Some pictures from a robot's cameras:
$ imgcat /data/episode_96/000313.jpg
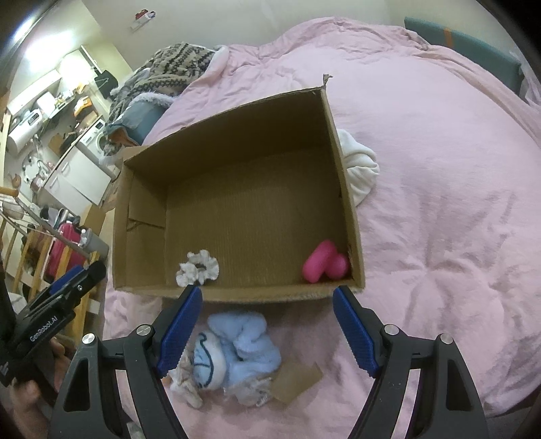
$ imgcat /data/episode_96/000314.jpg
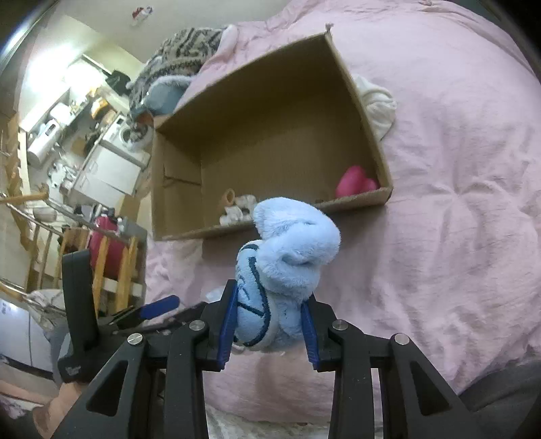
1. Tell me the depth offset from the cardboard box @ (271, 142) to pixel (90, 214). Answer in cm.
144.7 centimetres
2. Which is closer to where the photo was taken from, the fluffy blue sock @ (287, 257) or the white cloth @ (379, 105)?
the fluffy blue sock
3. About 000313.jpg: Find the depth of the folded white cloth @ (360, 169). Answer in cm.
24.0 centimetres
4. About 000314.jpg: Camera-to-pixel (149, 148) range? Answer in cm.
86.2 centimetres
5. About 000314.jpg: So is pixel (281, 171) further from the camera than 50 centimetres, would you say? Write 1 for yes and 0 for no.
0
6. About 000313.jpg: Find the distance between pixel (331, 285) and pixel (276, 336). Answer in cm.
8.6 centimetres
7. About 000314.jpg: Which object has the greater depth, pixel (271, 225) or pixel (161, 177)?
pixel (161, 177)
